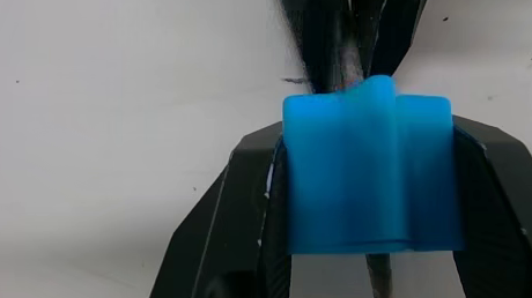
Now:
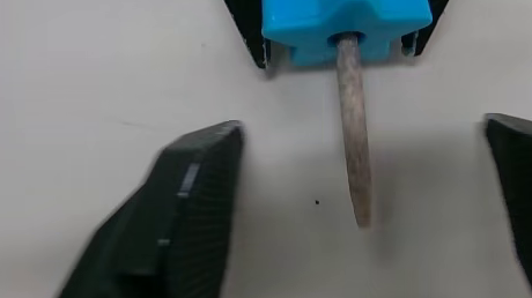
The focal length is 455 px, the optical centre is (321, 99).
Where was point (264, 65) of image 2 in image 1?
moved
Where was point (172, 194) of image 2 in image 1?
on the gripper
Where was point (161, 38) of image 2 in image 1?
[153, 169]
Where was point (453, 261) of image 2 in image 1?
out of view
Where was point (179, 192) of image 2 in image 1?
on the gripper
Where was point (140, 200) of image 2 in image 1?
on the gripper
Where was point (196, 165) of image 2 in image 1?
on the gripper
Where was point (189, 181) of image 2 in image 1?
on the gripper
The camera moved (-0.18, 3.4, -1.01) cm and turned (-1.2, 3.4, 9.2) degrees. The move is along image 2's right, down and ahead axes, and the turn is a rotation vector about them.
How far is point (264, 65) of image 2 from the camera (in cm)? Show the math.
Match in image 1: it moved, so can't triangulate
Depth ≈ 9.8 cm
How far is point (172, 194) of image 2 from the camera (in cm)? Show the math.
Match in image 1: it moves with the camera, so can't triangulate
Depth ≈ 6.9 cm
